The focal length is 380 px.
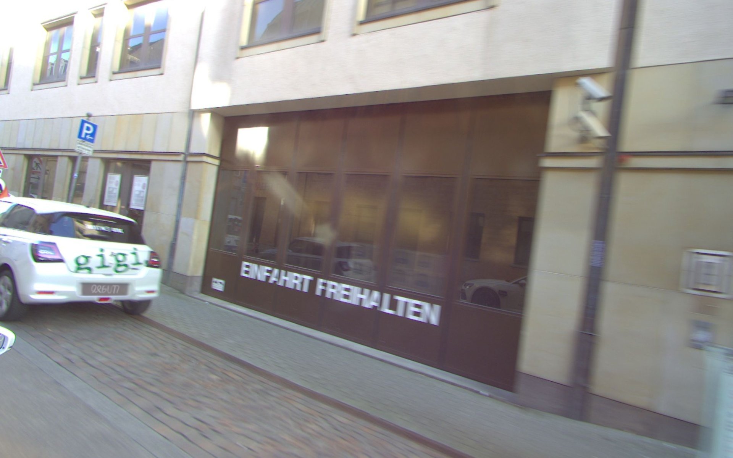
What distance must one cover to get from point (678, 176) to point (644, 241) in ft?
2.46

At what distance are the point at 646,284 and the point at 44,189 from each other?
1830cm

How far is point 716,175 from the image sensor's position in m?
3.96

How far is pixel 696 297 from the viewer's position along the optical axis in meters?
3.96

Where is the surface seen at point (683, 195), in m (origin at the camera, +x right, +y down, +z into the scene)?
(3.43, -0.46, 4.10)

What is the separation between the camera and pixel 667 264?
4122 millimetres

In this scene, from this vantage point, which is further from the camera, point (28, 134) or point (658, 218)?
point (28, 134)

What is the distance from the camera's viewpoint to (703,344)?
3912 mm

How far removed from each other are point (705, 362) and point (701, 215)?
1.47 meters

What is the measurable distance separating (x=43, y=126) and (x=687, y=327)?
1687 centimetres

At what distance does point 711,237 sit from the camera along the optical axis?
394 cm

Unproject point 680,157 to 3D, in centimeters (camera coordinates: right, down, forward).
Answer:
(340, -85, 410)

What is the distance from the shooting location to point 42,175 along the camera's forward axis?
14.0 meters

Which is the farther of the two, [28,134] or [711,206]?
[28,134]

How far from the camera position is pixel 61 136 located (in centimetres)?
1173

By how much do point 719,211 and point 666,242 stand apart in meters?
0.53

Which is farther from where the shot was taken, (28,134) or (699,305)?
(28,134)

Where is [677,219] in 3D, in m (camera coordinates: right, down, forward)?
(3.37, -0.21, 4.10)

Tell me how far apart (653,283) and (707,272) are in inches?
18.4

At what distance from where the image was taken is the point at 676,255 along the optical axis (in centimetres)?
408

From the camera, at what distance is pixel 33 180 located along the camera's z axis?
14.1 meters
